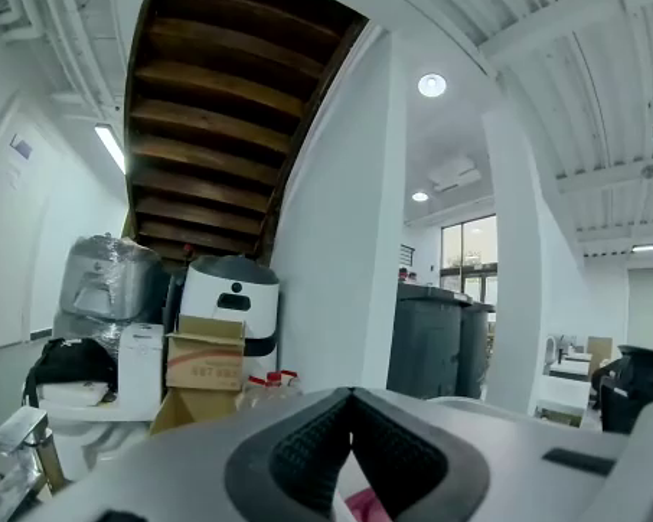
closest between the point at x=519, y=264 and the point at x=411, y=255	the point at x=519, y=264
measured depth of the point at x=333, y=258	86.3 cm
distance from camera to the point at x=394, y=290	61.9 cm
greater camera distance (the point at x=283, y=147, the point at x=457, y=111)	the point at x=457, y=111
estimated depth of the point at x=362, y=255	66.8 cm
